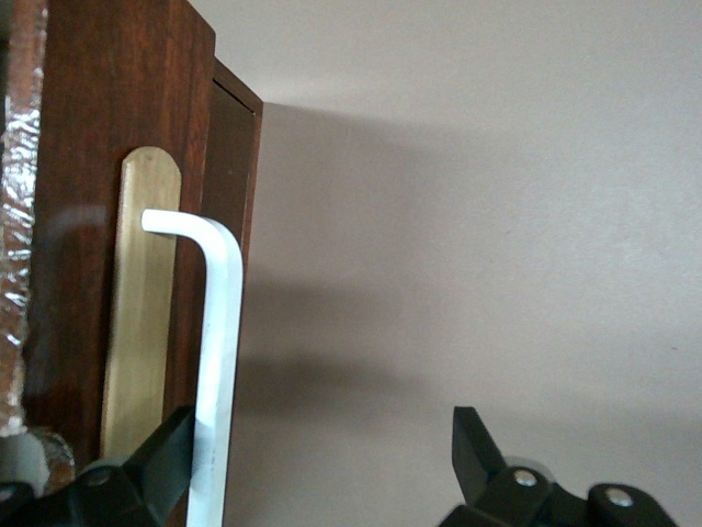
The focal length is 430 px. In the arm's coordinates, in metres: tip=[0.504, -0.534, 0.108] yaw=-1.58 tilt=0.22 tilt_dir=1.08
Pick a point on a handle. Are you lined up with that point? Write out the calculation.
Handle: pixel (217, 331)
Where the gripper would land: (373, 364)
Gap right in the image ≈ -0.024 m
Gap up in the image ≈ 0.043 m
Image right, in the arm's axes = (cos(yaw), sin(yaw)) = (cos(-1.58), sin(-1.58)) = (-0.009, -1.000)
Image up, in the arm's axes = (-sin(yaw), cos(yaw)) = (1.000, -0.009)
Move = gap right × image right + gap up × image up = -0.024 × (-0.009, -1.000) + 0.043 × (1.000, -0.009) = (0.043, 0.024) m
New position = tip + move = (0.504, -0.534) + (0.043, 0.024) = (0.547, -0.510) m
Distance to move = √(0.043² + 0.024²) = 0.049 m
Lined up (within 0.02 m)? 0.049 ≥ 0.02, so no
